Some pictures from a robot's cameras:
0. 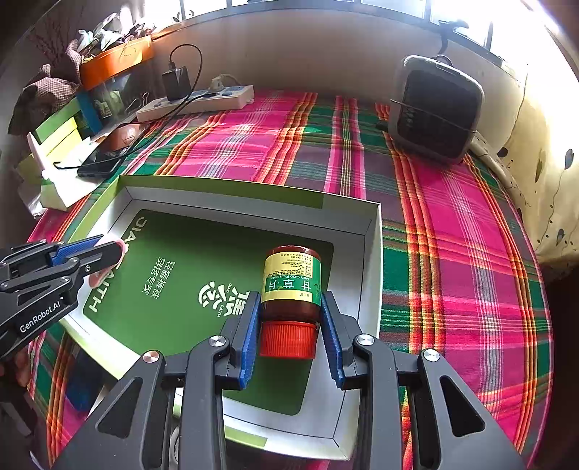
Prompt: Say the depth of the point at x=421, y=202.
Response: From the viewpoint of this photo, the point at x=421, y=202 is 19.0 centimetres away.

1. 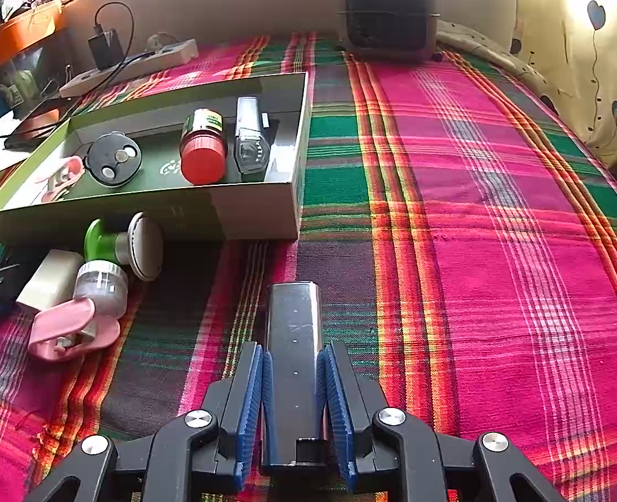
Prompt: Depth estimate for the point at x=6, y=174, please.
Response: In camera coordinates, the point at x=6, y=174 has a depth of 29.0 centimetres.

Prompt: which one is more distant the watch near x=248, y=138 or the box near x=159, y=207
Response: Of the watch near x=248, y=138 and the box near x=159, y=207, the one sitting further away is the watch.

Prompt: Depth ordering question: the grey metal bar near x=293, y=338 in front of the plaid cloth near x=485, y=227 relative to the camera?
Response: yes

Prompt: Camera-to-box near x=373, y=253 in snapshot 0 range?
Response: The box near x=373, y=253 in snapshot 0 lies at roughly 12.9 centimetres from the camera.

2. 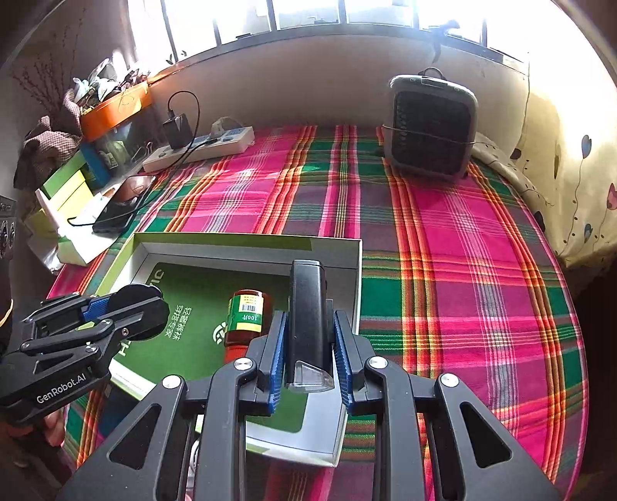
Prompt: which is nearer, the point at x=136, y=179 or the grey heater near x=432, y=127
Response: Comparing the point at x=136, y=179 and the grey heater near x=432, y=127, the smaller distance from the camera belongs to the grey heater near x=432, y=127.

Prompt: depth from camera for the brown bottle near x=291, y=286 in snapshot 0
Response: Measured from the camera, the brown bottle near x=291, y=286 in snapshot 0 is 10.4 centimetres away.

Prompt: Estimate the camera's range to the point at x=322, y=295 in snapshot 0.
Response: The point at x=322, y=295 in snapshot 0 is at a depth of 11.3 centimetres.

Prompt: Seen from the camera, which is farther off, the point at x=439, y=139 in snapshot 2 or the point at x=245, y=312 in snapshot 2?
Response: Of the two, the point at x=439, y=139 in snapshot 2 and the point at x=245, y=312 in snapshot 2, the farther is the point at x=439, y=139 in snapshot 2.

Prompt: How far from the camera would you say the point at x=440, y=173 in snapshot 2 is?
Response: The estimated depth of the point at x=440, y=173 in snapshot 2 from the camera is 25.4 centimetres.

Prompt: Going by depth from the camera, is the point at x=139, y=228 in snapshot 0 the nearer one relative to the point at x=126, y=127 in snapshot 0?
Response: yes

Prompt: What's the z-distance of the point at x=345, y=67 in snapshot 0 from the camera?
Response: The estimated depth of the point at x=345, y=67 in snapshot 0 from the camera is 32.8 centimetres.

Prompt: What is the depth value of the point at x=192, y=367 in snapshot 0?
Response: The point at x=192, y=367 in snapshot 0 is at a depth of 6.1 centimetres.

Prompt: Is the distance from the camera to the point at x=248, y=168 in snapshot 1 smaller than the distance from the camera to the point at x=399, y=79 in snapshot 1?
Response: yes

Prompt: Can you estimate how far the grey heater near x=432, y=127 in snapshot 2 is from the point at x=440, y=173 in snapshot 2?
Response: The grey heater near x=432, y=127 in snapshot 2 lies at a distance from the point at x=440, y=173 in snapshot 2 of about 6.2 centimetres.

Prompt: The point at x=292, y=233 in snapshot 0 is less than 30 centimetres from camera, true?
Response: yes

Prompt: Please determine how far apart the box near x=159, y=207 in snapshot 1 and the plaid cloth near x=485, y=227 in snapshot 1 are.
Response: The box near x=159, y=207 in snapshot 1 and the plaid cloth near x=485, y=227 in snapshot 1 sit about 17.1 centimetres from each other.

